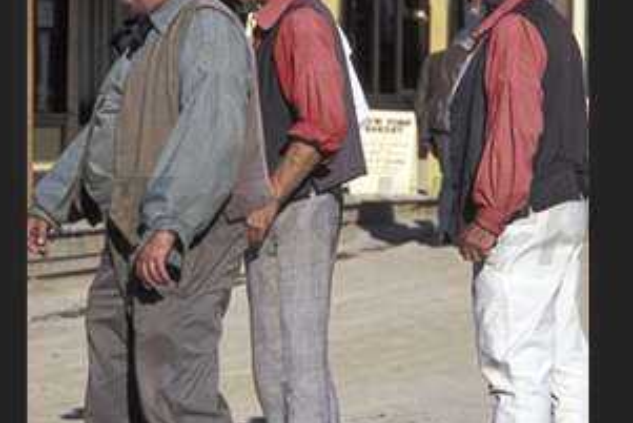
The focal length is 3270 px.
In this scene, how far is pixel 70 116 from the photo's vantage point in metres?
30.7

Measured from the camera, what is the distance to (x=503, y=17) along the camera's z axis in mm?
9862

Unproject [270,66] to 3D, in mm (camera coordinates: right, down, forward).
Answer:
(-141, -441, 9938)

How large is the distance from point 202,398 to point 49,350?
11.0m

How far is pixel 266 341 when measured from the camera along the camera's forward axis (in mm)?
9944

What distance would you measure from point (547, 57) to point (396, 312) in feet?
39.1

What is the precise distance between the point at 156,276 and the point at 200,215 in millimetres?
190

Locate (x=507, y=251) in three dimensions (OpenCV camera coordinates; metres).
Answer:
(0.58, 0.12, 9.86)

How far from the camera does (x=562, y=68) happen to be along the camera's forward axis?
9.93 meters

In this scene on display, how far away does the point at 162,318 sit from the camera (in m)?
8.03

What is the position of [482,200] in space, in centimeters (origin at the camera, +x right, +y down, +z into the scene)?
(49, -3, 966)

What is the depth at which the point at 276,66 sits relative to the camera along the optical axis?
988 centimetres

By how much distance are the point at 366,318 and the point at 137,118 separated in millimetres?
13159

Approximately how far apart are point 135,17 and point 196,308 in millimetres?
832

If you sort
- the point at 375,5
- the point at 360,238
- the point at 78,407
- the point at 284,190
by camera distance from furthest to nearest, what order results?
the point at 375,5 > the point at 360,238 > the point at 78,407 > the point at 284,190

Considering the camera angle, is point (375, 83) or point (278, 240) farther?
point (375, 83)

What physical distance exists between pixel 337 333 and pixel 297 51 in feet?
35.2

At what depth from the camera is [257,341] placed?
32.8 ft

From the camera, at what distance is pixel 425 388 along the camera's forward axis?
16407mm

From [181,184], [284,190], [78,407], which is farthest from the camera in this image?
[78,407]

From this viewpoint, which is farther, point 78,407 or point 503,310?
point 78,407

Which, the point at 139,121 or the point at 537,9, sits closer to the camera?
the point at 139,121

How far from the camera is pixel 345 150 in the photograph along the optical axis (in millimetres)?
10086
